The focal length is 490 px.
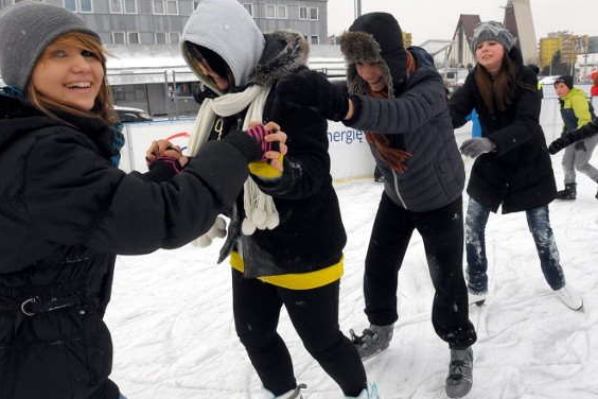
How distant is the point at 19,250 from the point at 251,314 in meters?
1.10

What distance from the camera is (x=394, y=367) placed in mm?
2768

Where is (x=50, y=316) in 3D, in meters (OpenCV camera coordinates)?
(-0.58, 0.27, 1.17)

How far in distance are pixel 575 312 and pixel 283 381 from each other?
2204 millimetres

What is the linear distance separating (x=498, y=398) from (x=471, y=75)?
1.86 meters

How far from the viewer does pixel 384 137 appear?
7.56 ft

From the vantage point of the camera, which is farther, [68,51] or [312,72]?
[312,72]

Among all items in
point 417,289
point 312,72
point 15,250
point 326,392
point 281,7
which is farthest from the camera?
point 281,7

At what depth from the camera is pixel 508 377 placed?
102 inches

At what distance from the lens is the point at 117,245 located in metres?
1.09

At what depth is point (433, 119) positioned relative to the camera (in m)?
2.31

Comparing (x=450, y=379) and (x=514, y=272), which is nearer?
(x=450, y=379)

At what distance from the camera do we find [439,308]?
2.52 m

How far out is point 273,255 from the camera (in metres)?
1.82

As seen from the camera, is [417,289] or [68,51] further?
[417,289]

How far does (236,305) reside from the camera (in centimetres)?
207

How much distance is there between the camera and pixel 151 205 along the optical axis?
108 cm

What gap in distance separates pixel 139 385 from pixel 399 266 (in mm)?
1584

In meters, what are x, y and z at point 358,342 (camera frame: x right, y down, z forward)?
(0.35, 0.82, 2.85)

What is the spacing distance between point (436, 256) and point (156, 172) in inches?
60.2

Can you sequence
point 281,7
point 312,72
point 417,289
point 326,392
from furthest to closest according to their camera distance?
1. point 281,7
2. point 417,289
3. point 326,392
4. point 312,72

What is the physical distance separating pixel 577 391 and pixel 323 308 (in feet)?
4.90

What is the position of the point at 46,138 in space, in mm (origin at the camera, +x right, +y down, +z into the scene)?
(-506, -122, 1004)
